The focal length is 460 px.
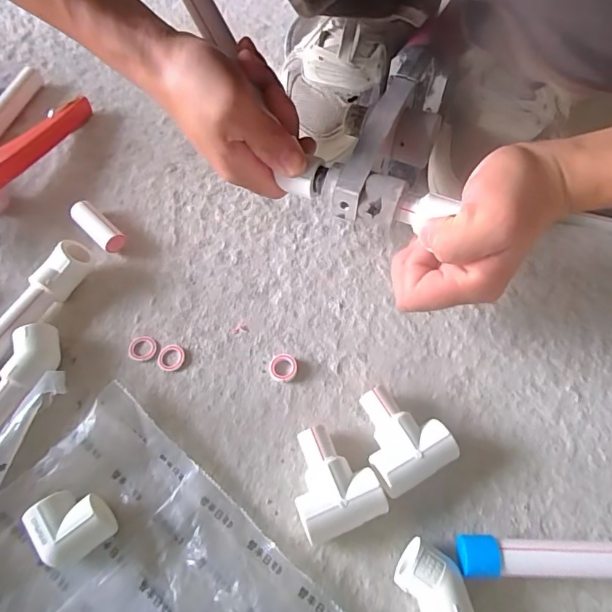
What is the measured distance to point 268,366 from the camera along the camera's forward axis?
35.4 cm

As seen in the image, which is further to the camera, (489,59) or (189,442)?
(489,59)

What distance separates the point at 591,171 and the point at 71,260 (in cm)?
36.2

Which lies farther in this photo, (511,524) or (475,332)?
(475,332)

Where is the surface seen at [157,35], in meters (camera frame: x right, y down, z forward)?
(-0.094, -0.170, 0.290)

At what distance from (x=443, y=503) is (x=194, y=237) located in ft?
0.950

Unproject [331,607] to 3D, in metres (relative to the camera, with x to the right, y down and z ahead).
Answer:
(0.015, 0.179, 0.275)

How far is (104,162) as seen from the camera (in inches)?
17.84

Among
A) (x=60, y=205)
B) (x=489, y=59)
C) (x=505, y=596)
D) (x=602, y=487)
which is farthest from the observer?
(x=60, y=205)

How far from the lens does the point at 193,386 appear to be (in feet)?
1.140

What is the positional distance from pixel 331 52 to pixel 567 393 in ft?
1.158

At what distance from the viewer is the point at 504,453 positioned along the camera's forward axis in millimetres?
326

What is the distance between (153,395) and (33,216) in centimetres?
21.6

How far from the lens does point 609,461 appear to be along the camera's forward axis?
32.4cm

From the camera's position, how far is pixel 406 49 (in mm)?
407

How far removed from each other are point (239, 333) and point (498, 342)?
0.674 ft

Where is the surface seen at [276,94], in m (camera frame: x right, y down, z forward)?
(-0.021, -0.151, 0.329)

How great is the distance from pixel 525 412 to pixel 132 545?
0.286 metres

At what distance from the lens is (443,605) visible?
25.9 centimetres

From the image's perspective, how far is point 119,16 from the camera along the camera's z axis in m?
0.286

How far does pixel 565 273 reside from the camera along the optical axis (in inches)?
15.55

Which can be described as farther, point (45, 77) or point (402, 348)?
point (45, 77)

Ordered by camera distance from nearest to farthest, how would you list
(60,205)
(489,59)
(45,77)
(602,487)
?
(602,487) → (489,59) → (60,205) → (45,77)
